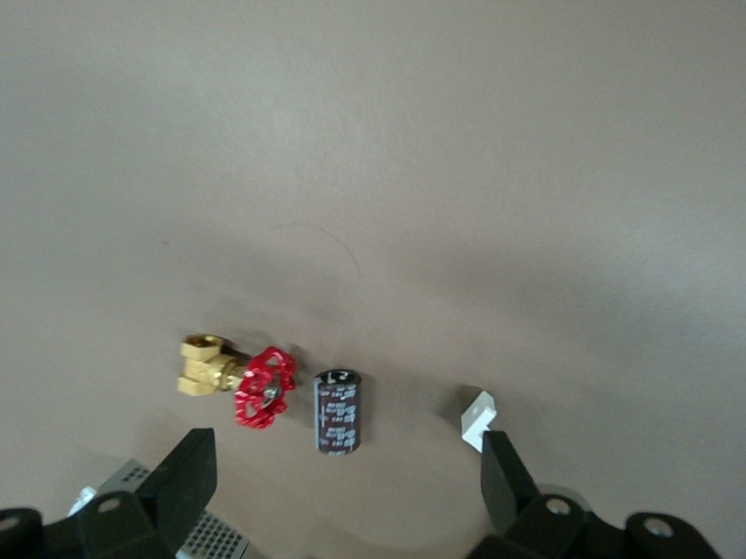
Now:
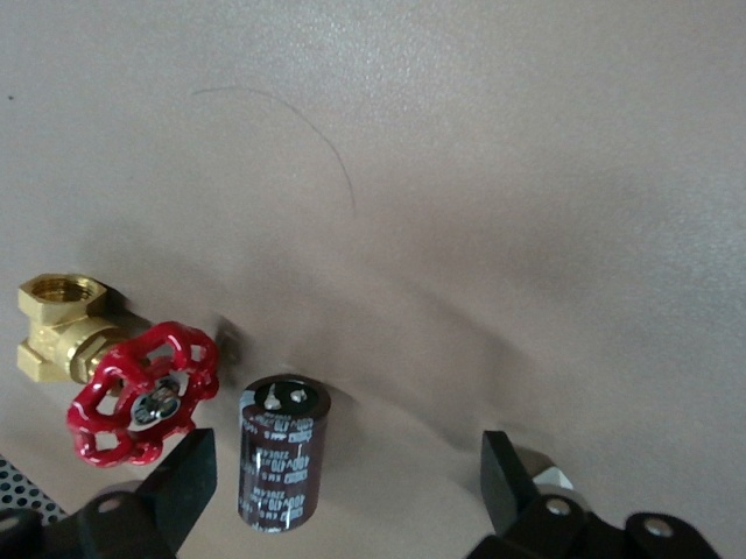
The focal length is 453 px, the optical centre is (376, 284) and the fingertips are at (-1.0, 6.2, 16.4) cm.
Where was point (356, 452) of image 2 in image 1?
[379, 407]
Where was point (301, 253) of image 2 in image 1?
[333, 301]
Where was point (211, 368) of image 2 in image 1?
[293, 371]
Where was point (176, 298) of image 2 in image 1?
[264, 338]
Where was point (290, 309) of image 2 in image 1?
[330, 332]
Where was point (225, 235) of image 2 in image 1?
[290, 298]
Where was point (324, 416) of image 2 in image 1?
[360, 384]
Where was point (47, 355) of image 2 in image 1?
[200, 378]
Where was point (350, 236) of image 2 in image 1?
[359, 288]
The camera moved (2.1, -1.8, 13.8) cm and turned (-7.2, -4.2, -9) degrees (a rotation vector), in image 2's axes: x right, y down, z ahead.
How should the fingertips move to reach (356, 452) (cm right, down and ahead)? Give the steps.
Match in image 1: (379, 407)
Lens distortion: small
Without the rotation = (379, 407) rotated by (7.2, 4.2, 9) degrees = (397, 350)
Shift in y = 350 - 452 = -102 px
Pixels from centre = 350 - 284 = 66 px
Depth = (focal length * move down - pixels from centre * move ahead) / shift = (453 * (-1.8) - 66 * 13.8) / (-102) = (-815.4 - 910.8) / (-102) = -1726.2 / (-102) = 16.9 cm
Right of the camera = (x - centre x) * depth / focal length = (356 - 376) * 16.9 / 453 = -0.7 cm
Down from the camera = (y - centre y) * depth / focal length = (452 - 284) * 16.9 / 453 = 6.3 cm
Offset = (right, down, depth) - fingertips = (-0.7, 6.3, 16.9) - (-1.0, 6.2, 16.4) = (0.3, 0.1, 0.5) cm
Between the fingers? maybe
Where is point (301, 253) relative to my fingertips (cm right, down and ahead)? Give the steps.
Match in image 1: (333, 301)
Lens distortion: small
Without the rotation = (333, 301) rotated by (7.2, 4.2, 9) degrees = (368, 240)
Shift in x = 368 - 301 = 67 px
Pixels from centre = 368 - 376 = -8 px
Depth = (focal length * move right - pixels from centre * move ahead) / shift = (453 * 2.1 - (-8) * 13.8) / 67 = (951.3 - (-110.4)) / 67 = 1061.7 / 67 = 15.8 cm
Right of the camera = (x - centre x) * depth / focal length = (301 - 376) * 15.8 / 453 = -2.6 cm
Down from the camera = (y - centre y) * depth / focal length = (253 - 284) * 15.8 / 453 = -1.1 cm
Offset = (right, down, depth) - fingertips = (-2.6, -1.1, 15.8) - (-1.0, 6.2, 16.4) = (-1.6, -7.3, -0.6) cm
Between the fingers? no
